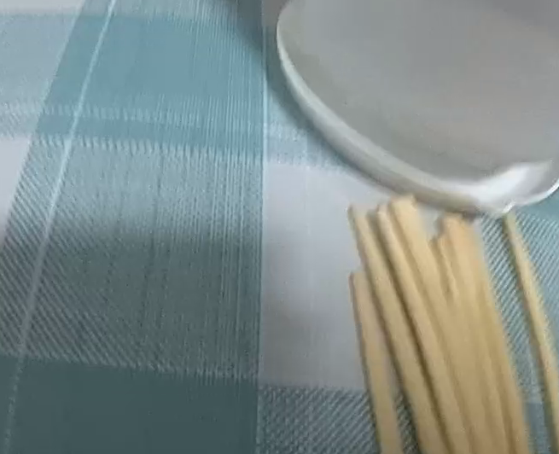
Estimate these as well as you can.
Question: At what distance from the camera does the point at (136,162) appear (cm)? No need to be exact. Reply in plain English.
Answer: The range from the camera to the point at (136,162) is 16 centimetres.

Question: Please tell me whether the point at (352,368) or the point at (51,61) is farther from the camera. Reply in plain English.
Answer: Of the point at (352,368) and the point at (51,61), the camera is farther from the point at (51,61).

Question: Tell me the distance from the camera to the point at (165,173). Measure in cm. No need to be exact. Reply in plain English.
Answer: In camera coordinates, the point at (165,173) has a depth of 16 centimetres.

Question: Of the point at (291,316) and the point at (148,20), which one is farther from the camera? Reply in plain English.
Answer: In this photo, of the point at (148,20) and the point at (291,316), the more distant one is the point at (148,20).

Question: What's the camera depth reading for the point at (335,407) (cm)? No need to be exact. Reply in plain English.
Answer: The point at (335,407) lies at roughly 13 centimetres from the camera.

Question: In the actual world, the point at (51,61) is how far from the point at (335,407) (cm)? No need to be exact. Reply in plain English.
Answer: The distance of the point at (51,61) from the point at (335,407) is about 15 centimetres.

